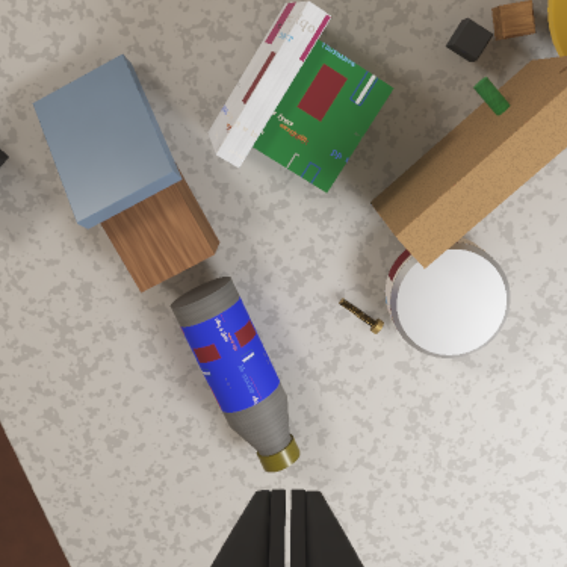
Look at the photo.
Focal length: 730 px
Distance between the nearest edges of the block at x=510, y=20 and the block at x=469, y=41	0.6 cm
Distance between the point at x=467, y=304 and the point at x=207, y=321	18.1 cm
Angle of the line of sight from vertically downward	15 deg
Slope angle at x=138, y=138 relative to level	29 deg
